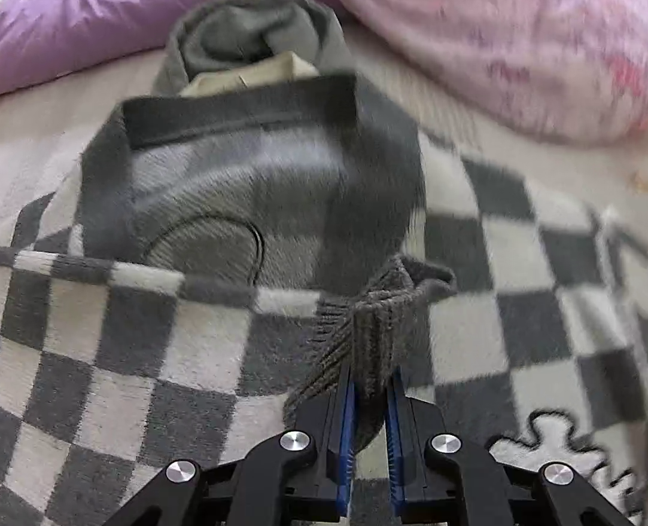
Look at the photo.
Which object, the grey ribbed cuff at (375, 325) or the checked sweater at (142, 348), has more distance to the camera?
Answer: checked sweater
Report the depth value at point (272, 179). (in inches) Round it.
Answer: 9
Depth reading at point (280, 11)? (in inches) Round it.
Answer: 12
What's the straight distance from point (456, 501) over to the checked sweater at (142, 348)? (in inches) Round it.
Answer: 7
